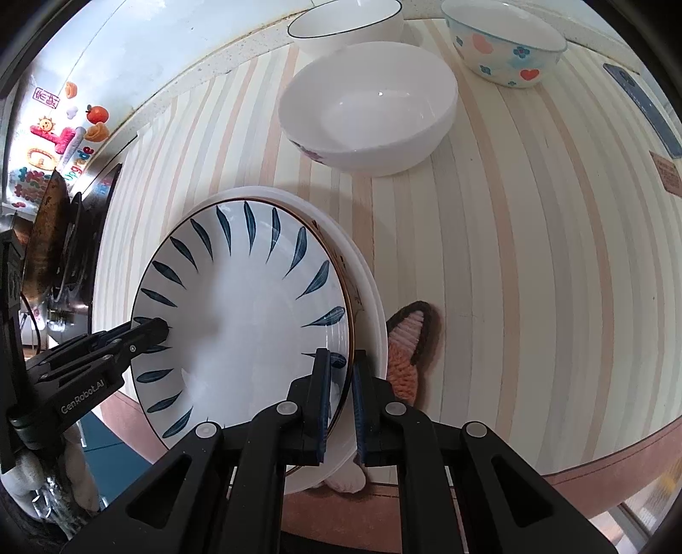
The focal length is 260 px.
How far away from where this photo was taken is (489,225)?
0.14 meters

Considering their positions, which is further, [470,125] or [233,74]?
[233,74]

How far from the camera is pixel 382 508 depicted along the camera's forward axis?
139 millimetres

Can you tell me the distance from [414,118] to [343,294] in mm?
152

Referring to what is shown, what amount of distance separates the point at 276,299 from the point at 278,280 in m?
0.01

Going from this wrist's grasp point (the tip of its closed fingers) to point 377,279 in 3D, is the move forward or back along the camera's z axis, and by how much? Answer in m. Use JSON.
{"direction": "forward", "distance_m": 0.033}

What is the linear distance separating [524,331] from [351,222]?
0.434ft

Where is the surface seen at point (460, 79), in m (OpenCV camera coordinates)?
(0.107, -0.186, 0.159)

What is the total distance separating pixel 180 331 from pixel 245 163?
0.15 m

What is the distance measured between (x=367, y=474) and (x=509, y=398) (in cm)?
10.6

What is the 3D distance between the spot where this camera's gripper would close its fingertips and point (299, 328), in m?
0.03

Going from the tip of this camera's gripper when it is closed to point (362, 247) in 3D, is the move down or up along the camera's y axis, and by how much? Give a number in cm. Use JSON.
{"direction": "up", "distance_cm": 6.3}

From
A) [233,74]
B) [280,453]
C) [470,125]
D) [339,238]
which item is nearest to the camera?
[280,453]

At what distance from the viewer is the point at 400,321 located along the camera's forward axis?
0.15 m

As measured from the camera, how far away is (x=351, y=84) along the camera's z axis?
0.510ft

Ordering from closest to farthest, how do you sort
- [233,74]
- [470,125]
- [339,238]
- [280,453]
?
[280,453], [339,238], [470,125], [233,74]

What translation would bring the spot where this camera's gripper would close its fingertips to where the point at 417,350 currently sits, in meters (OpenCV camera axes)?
(0.045, 0.000, 0.020)

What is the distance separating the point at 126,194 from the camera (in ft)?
0.96

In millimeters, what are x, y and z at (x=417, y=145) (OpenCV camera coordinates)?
(42, -77, 120)

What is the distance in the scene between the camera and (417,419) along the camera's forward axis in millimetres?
71

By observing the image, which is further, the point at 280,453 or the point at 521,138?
the point at 521,138

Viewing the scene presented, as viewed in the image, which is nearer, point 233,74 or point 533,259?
point 533,259

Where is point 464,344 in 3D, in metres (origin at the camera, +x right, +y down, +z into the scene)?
(0.074, 0.033, 0.142)

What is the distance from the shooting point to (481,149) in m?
0.15

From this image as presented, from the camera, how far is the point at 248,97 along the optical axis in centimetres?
22.8

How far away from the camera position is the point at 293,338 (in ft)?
0.48

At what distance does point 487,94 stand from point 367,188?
145 mm
